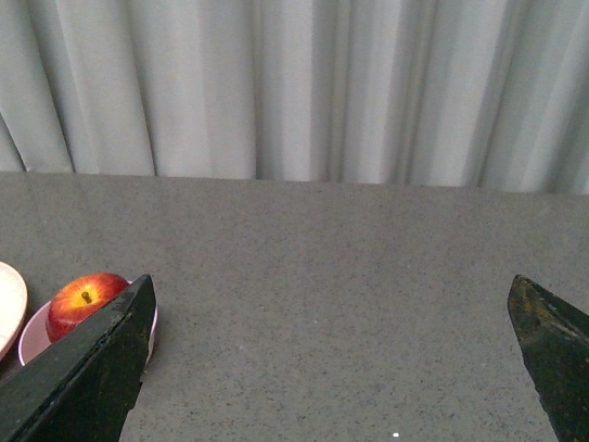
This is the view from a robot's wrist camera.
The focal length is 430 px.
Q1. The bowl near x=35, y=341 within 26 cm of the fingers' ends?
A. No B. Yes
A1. A. No

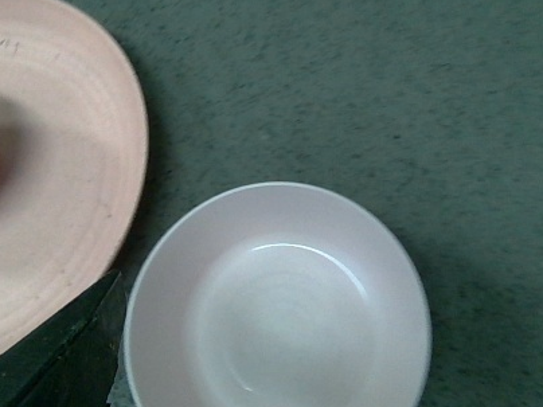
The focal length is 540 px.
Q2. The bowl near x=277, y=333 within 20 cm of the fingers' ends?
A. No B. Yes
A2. B. Yes

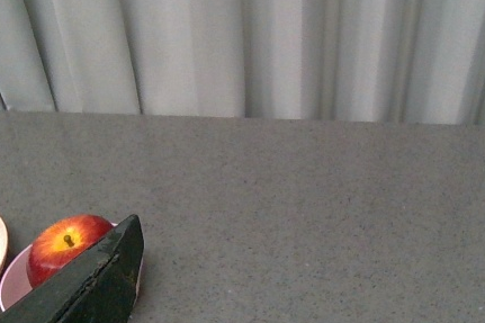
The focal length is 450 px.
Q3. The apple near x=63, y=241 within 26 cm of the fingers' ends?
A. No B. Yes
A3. A. No

